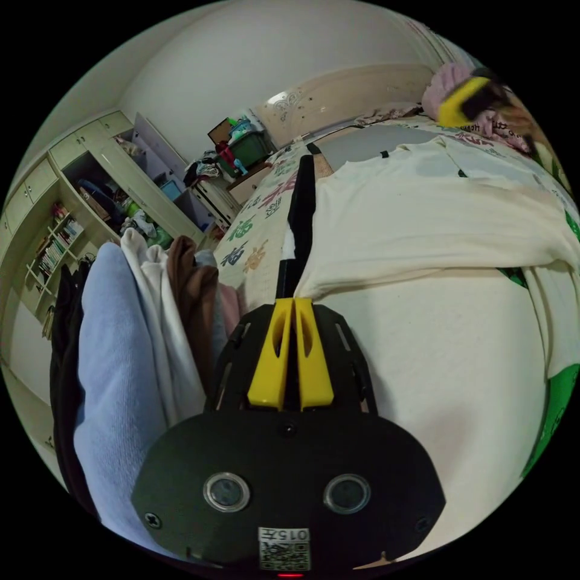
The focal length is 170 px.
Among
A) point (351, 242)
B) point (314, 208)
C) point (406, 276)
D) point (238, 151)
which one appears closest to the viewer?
point (406, 276)

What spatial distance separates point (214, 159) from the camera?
83.00 inches

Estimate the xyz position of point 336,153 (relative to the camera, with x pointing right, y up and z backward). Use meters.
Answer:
(0.243, 0.792, -0.730)

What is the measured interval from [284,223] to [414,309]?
1.258 feet

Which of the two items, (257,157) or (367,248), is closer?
(367,248)

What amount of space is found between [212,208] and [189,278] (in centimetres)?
310.7

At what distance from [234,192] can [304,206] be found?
2408 millimetres

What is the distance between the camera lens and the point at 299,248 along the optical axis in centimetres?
32.5

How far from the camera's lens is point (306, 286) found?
0.817ft

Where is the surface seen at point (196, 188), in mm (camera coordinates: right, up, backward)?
(-1669, 1856, -2293)

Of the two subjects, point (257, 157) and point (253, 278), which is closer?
point (253, 278)

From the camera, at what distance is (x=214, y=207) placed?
102.15 inches

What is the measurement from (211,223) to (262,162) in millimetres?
2071

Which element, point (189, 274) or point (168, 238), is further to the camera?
point (168, 238)

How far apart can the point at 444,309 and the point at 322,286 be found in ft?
0.52

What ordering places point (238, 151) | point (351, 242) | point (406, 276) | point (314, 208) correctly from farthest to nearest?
1. point (238, 151)
2. point (314, 208)
3. point (351, 242)
4. point (406, 276)

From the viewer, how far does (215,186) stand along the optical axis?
2.33 m

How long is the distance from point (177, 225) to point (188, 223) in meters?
0.30

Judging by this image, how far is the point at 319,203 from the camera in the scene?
0.39 m

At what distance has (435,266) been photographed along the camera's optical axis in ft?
0.53

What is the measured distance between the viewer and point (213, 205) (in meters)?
2.56

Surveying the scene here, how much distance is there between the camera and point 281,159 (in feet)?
5.23

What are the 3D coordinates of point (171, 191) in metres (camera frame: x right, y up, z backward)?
(-2.608, 2.233, -2.639)
